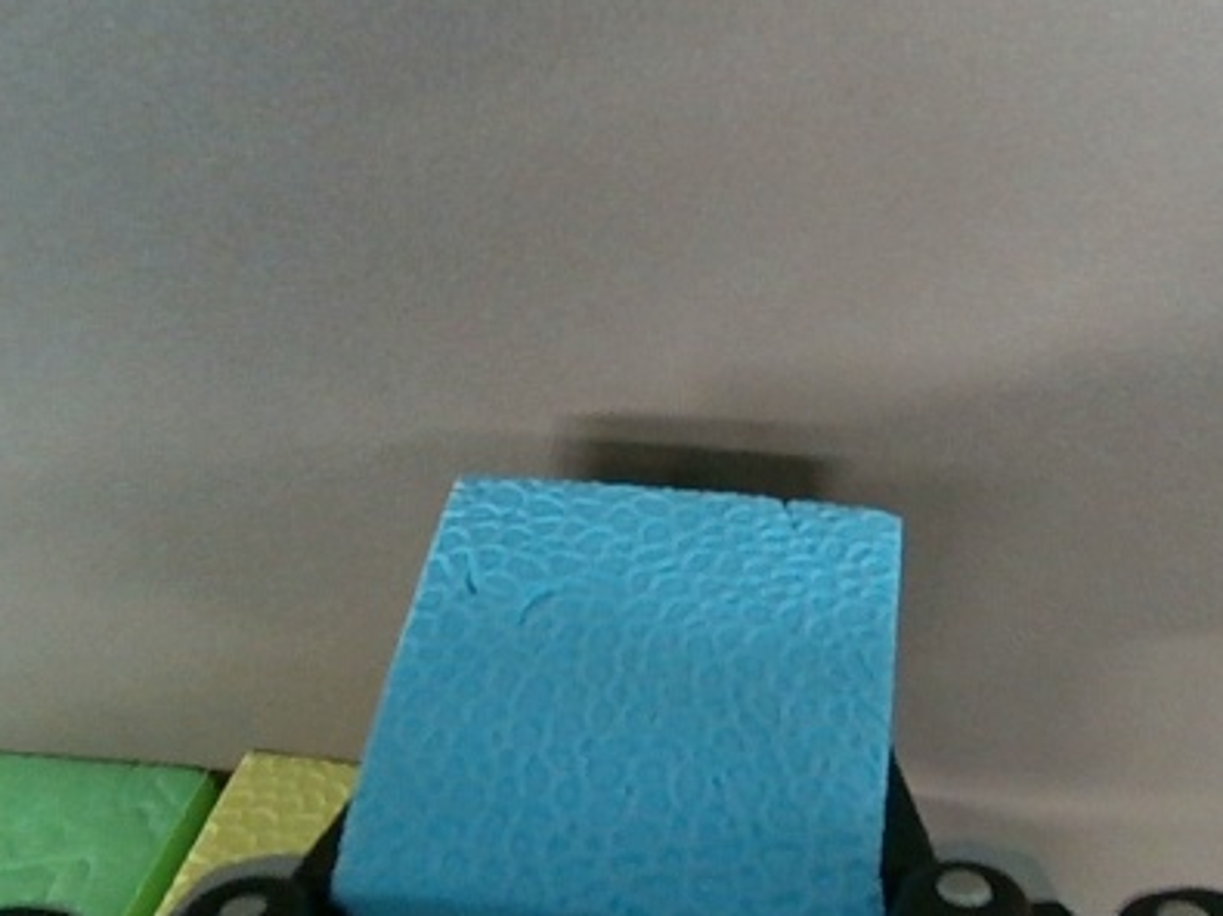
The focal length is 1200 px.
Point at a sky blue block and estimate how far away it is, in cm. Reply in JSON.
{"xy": [620, 809], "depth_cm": 12.1}
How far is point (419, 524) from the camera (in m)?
0.189
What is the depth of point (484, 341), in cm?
17.1
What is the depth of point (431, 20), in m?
0.148
